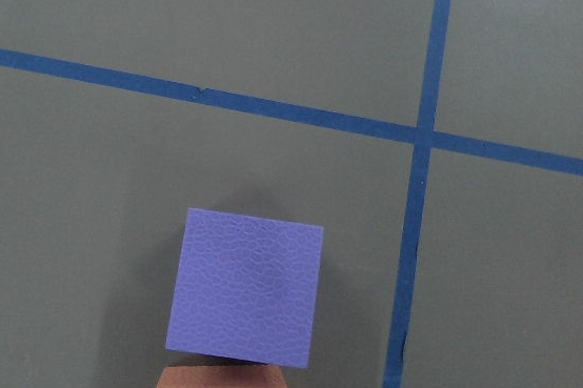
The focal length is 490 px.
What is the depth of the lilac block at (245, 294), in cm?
20.3
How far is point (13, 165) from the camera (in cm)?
27.4
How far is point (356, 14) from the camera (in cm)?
29.5
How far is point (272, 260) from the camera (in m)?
0.210
